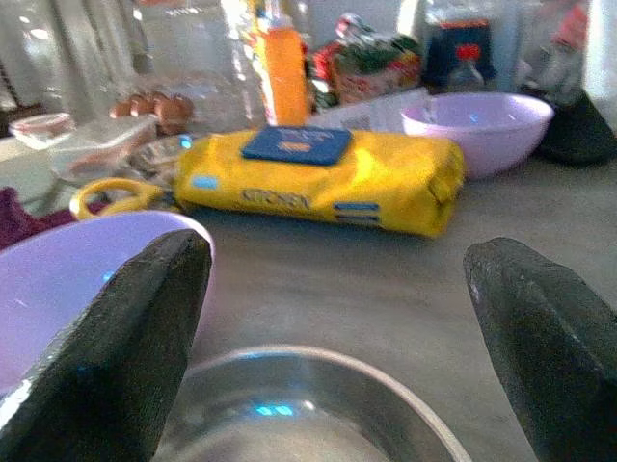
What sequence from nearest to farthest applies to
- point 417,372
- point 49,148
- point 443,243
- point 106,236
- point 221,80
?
point 417,372 → point 106,236 → point 443,243 → point 49,148 → point 221,80

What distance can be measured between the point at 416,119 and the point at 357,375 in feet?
1.073

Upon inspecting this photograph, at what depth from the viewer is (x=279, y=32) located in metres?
0.427

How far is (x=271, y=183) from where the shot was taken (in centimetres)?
31.4

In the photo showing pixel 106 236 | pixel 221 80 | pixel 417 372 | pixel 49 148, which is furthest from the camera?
pixel 221 80

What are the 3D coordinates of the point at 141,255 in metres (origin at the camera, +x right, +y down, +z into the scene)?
(-0.033, 0.005, 0.077)

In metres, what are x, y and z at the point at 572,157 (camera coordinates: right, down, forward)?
(0.260, -0.070, 0.383)

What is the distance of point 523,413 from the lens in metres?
0.077

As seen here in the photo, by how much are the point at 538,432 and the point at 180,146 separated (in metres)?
0.508

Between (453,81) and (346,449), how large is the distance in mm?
426

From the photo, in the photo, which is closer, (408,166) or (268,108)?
(408,166)

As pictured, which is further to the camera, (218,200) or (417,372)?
(218,200)

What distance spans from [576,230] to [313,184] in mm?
201

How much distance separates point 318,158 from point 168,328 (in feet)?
0.859

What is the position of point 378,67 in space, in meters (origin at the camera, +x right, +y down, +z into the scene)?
(0.079, -0.182, 0.443)

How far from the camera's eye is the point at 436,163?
275 millimetres

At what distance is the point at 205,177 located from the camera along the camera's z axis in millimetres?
338

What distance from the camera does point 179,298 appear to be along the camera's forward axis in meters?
0.078

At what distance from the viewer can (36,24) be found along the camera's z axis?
93.3 cm

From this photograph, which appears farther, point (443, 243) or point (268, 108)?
point (268, 108)

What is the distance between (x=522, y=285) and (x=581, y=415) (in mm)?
23

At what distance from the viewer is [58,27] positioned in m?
0.891

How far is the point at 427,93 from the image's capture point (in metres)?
0.461
